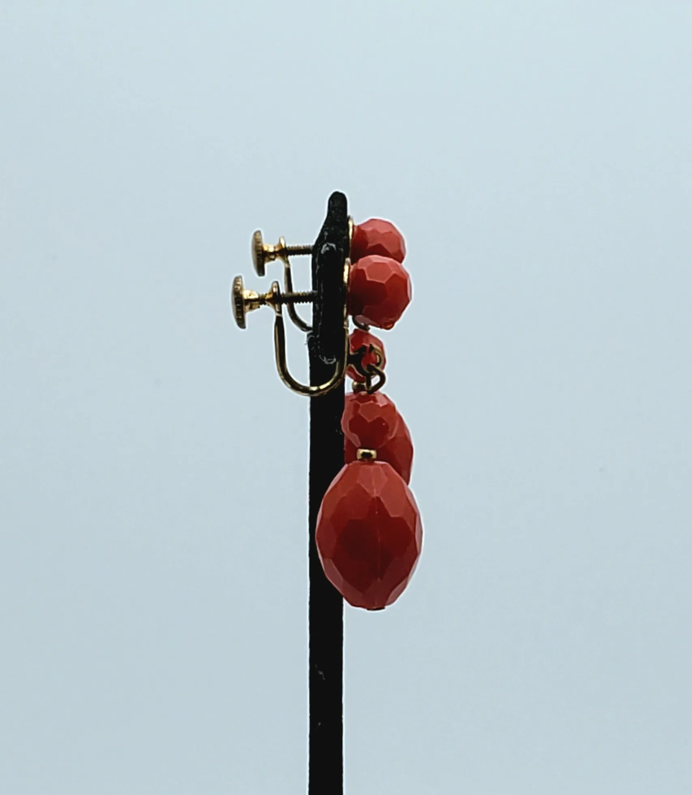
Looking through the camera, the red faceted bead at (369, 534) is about 21.4 centimetres away.
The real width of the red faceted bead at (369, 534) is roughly 1.1 centimetres.
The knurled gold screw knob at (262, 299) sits 22.1 centimetres from the camera.
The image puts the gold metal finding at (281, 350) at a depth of 21.9 centimetres.
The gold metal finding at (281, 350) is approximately 0.8 centimetres in width.
